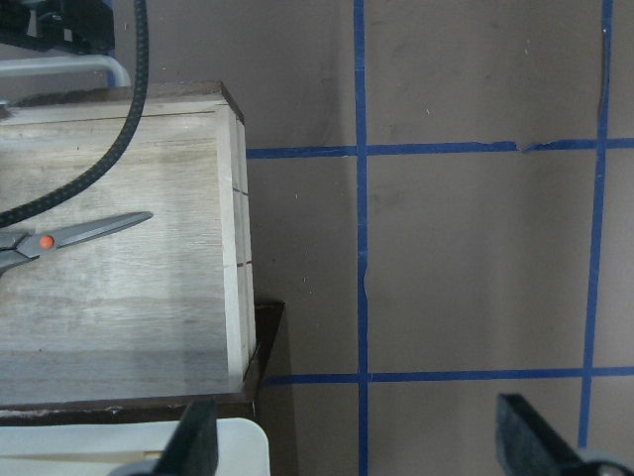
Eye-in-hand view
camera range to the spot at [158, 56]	44.7 centimeters
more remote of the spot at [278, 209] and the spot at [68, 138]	The spot at [278, 209]
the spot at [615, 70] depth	44.4 centimeters
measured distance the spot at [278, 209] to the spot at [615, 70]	35.5 centimeters
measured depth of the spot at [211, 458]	13.9 centimeters
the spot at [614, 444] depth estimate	49.9 centimeters
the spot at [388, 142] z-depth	45.6 centimeters
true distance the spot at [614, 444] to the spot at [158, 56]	62.8 centimeters
